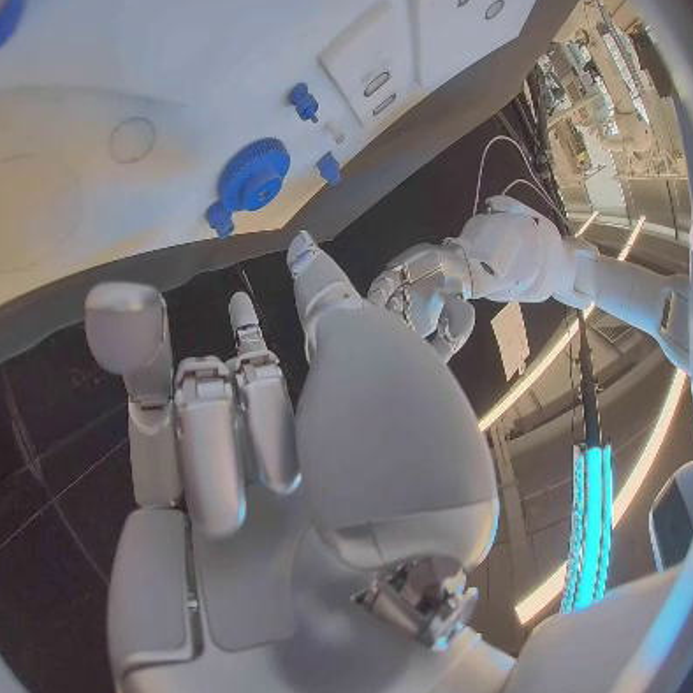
> I need to know which of the surface at 359,143 and the surface at 175,243 is farther from the camera. Tell me briefly.
My answer is the surface at 359,143.
> Compared with the surface at 394,122, is the surface at 479,343 closer to the camera?
no
> How far apart, point to point, are the surface at 359,143 and the surface at 394,122? Tell me briefly.
Approximately 5.2 centimetres.
> Camera distance of the surface at 333,208? Tell me briefly.
It's roughly 44.4 centimetres from the lens.
> Please report the distance between the lens and the surface at 317,145. Tell me briefly.
Depth: 19.2 centimetres.
> The surface at 343,118 — depth? Tell me briefly.
Roughly 17.5 centimetres.
